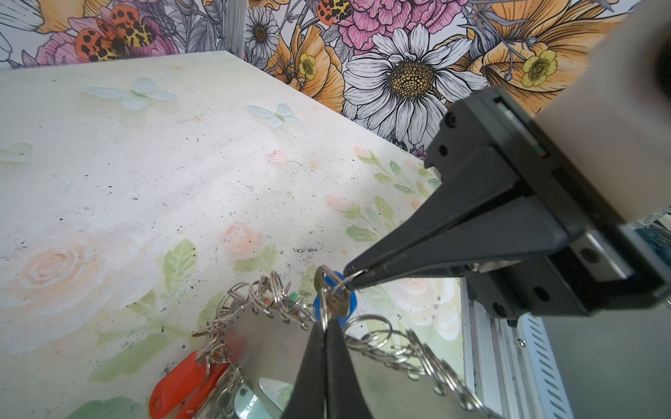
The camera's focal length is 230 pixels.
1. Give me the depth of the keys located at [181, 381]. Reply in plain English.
Along the camera's viewing axis, the keys located at [181, 381] is 16.5 cm out.
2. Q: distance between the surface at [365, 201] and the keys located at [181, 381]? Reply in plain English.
The surface at [365, 201] and the keys located at [181, 381] are 31.4 cm apart.
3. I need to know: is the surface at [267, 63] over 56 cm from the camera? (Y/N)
Y
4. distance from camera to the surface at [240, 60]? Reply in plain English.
From where the picture was taken, the surface at [240, 60] is about 65.1 cm away.
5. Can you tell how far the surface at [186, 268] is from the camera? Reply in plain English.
The camera is separated from the surface at [186, 268] by 23.3 cm.
